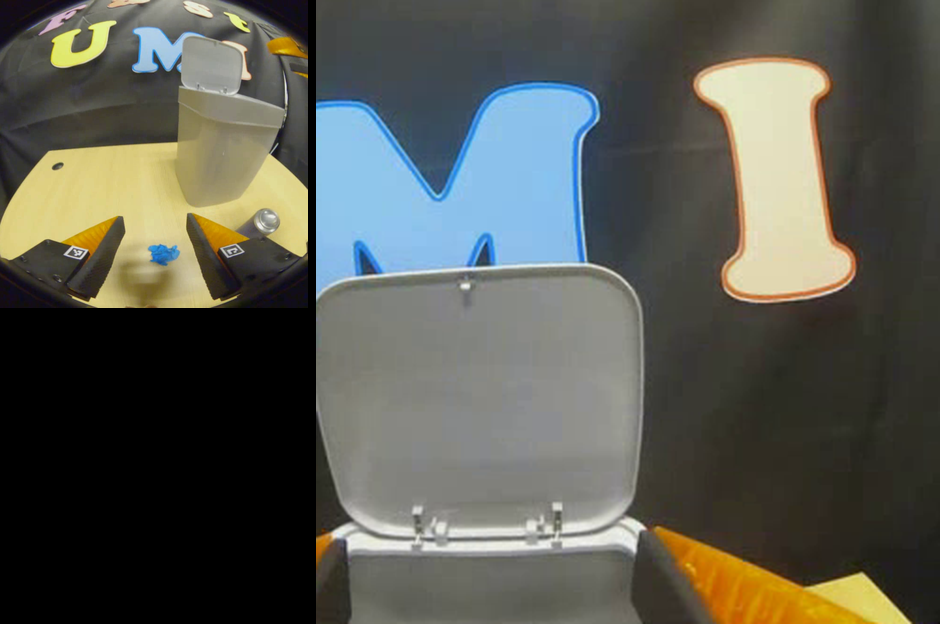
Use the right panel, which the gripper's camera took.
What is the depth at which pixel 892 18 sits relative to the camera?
64.8 cm

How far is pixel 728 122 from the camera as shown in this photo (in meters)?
0.622

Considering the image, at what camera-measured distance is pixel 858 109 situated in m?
0.651

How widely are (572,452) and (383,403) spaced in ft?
0.384

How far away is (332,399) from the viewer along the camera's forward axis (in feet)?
1.012

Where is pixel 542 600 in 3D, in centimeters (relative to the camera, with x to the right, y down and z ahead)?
(-4.6, 21.5, 35.1)

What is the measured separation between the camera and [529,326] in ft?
1.074

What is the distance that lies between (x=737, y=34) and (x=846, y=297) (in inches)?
14.13

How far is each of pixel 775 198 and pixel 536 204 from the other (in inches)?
10.32

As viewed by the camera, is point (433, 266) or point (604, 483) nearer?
point (604, 483)

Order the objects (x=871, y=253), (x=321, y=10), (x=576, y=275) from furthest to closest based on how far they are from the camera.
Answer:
(x=871, y=253)
(x=321, y=10)
(x=576, y=275)

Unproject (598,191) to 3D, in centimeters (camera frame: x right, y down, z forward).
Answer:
(-2.7, -13.8, 59.6)

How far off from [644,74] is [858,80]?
10.85 inches

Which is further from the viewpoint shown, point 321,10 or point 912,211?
point 912,211

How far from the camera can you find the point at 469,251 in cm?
56.8

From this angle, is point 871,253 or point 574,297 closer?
point 574,297

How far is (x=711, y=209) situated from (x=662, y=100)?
14.1 cm

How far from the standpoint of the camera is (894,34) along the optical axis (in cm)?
65.0

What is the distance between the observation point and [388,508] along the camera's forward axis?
1.085 feet

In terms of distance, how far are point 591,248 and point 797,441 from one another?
0.345 meters

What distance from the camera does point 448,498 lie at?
0.339 metres

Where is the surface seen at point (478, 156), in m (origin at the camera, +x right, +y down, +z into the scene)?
(-0.143, -0.174, 0.561)

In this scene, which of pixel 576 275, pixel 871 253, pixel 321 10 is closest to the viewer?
pixel 576 275
